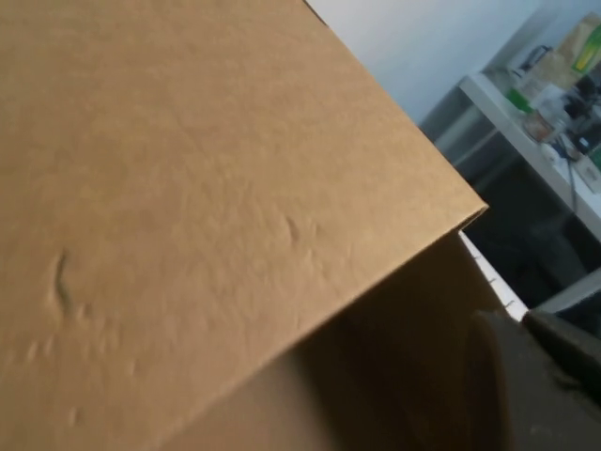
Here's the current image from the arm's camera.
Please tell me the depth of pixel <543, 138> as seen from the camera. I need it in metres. 1.37 m
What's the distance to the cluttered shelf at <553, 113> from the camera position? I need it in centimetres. 143 cm
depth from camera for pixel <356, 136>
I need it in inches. 12 in
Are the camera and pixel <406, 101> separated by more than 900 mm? yes
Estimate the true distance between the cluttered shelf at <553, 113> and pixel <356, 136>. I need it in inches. 51 in
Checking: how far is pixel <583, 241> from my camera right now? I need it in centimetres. 153 cm
